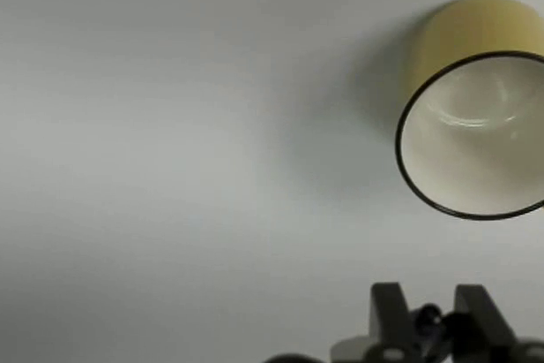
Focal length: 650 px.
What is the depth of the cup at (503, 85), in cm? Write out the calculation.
Physical span ≈ 11.6 cm
Edge pixels: (483, 219), (517, 2)
Span in pixels = √((517 − 483)² + (219 − 2)²) = 220 px
Depth = focal length × physical span ÷ span in pixels = 650 × 11.6 ÷ 220 = 34.3 cm
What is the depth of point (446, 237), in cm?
47.6
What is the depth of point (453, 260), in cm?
49.0
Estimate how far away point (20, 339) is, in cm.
61.0
